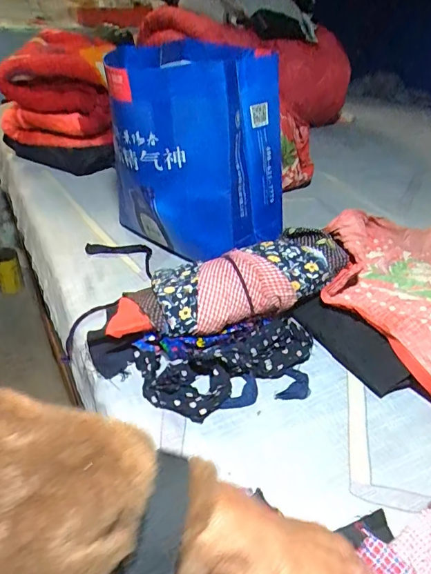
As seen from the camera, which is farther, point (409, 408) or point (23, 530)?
point (409, 408)

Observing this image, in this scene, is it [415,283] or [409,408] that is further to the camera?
[415,283]

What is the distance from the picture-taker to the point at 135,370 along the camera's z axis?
536 millimetres

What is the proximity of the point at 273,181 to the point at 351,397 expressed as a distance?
374 mm

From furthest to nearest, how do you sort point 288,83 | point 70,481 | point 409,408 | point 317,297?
point 288,83 > point 317,297 > point 409,408 > point 70,481

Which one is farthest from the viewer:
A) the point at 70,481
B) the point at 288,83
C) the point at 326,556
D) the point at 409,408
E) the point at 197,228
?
the point at 288,83

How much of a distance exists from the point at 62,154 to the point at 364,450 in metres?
0.893

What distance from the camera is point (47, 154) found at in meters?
1.016

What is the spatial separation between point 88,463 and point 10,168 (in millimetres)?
1019

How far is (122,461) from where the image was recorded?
237 millimetres

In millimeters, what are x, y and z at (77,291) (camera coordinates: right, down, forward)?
(-209, 7, 656)

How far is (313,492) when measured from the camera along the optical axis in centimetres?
41.8

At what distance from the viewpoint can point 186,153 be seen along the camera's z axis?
0.625 metres

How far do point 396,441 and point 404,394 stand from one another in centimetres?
6.9

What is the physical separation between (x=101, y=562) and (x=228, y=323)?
0.362 meters

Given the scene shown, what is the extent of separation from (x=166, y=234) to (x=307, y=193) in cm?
38.6

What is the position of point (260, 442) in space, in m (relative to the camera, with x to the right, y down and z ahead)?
(0.047, 0.166, 0.463)

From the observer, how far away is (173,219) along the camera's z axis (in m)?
0.727

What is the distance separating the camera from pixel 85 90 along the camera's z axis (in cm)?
91.1

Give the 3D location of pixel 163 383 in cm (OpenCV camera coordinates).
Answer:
(-5.9, 11.0, 49.2)

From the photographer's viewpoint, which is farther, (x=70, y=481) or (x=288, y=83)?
(x=288, y=83)

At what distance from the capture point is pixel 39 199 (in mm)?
898

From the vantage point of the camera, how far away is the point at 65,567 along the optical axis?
0.203 m
